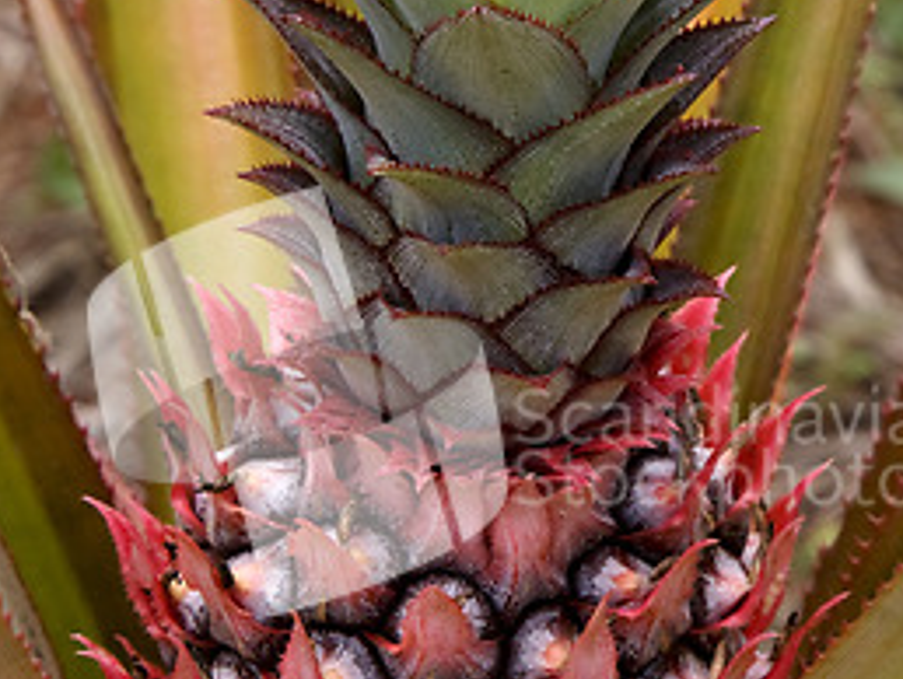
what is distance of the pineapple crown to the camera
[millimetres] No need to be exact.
406
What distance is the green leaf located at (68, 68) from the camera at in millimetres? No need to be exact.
497
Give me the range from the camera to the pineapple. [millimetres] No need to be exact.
438
